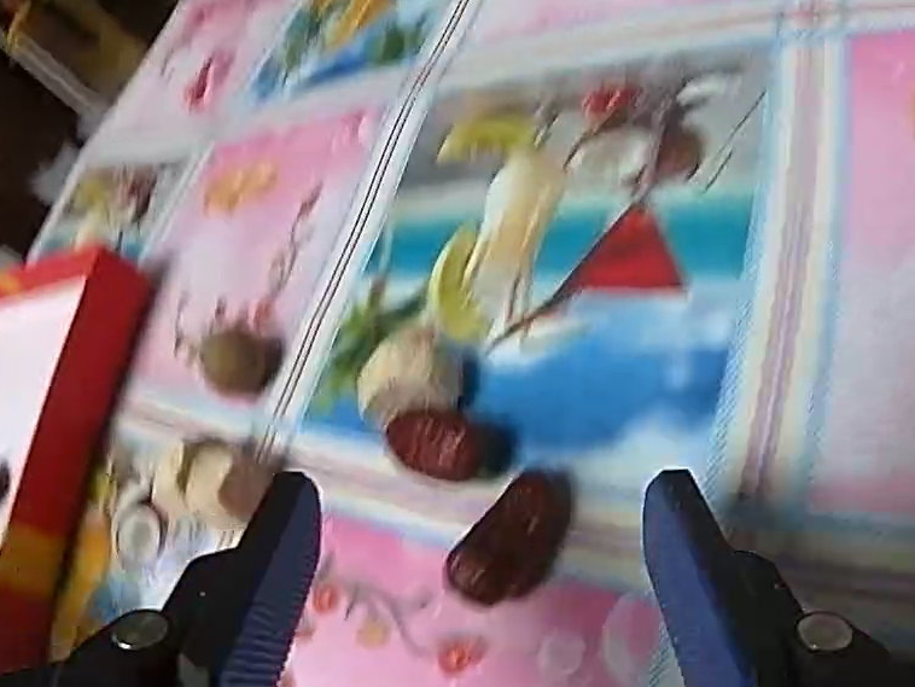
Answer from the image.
**how long is the dark brown wrinkled fruit at 516,545
In inches, please. Number only.**
1.3

**i need the depth for the dark brown wrinkled fruit at 516,545
In inches, please. Number only.**
5.7

